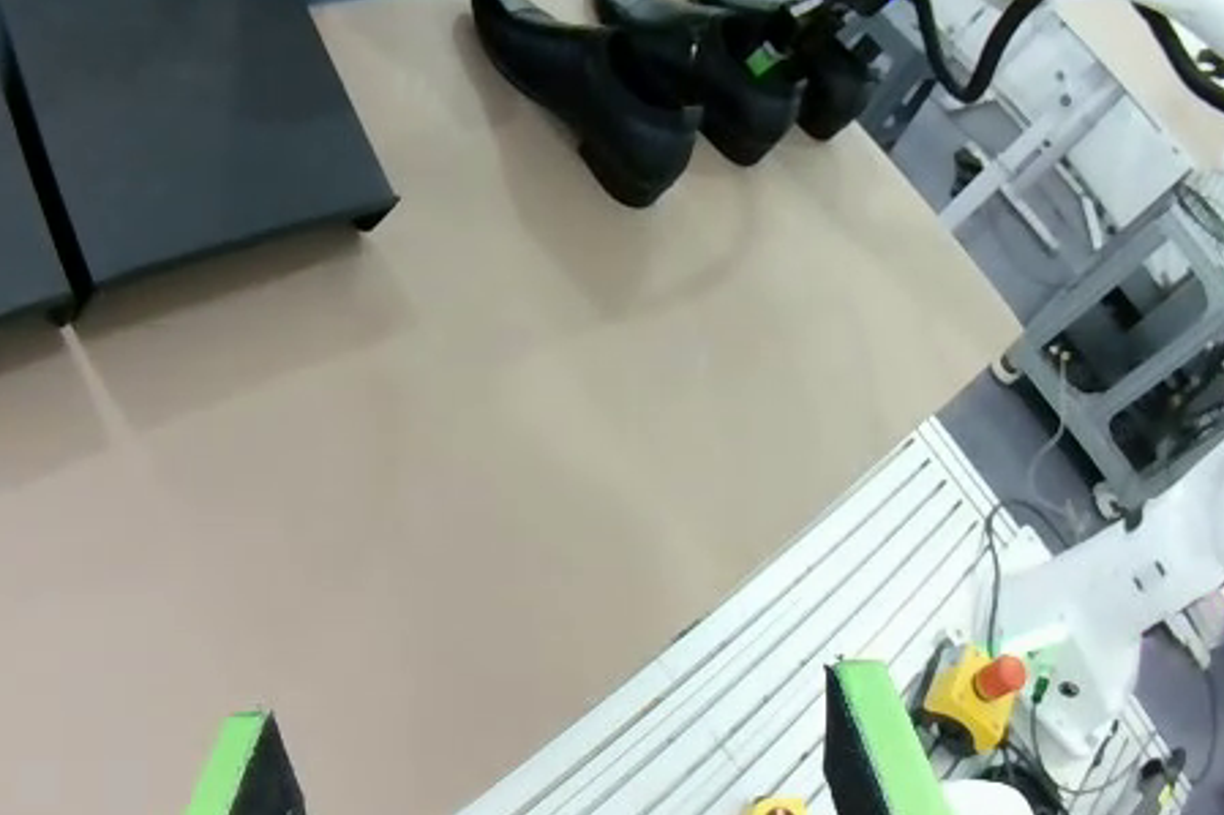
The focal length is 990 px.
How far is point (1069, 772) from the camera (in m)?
0.90
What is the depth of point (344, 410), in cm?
61.5
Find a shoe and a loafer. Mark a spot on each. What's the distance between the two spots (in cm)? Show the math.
Shoe: pixel (633, 132), depth ≈ 77.0 cm
Loafer: pixel (742, 118), depth ≈ 90.3 cm
Difference in the image plane ≈ 13.1 cm
Depth difference = 90.3 - 77.0 = 13.3 cm
Distance = sqrt(difference in the image plane^2 + depth difference^2) = sqrt(13.1^2 + 13.3^2) = 18.7 cm
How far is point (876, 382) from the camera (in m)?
0.87
